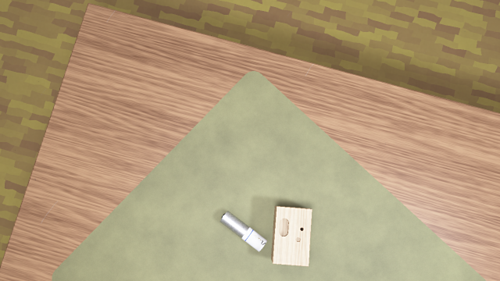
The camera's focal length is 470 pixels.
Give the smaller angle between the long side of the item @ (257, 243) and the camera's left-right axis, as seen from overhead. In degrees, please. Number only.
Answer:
37
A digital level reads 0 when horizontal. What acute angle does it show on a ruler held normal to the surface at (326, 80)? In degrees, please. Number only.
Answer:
90
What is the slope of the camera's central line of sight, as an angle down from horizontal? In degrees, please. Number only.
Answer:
83
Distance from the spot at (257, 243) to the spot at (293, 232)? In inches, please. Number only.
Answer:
2
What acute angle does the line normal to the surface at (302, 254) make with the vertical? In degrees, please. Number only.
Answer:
0
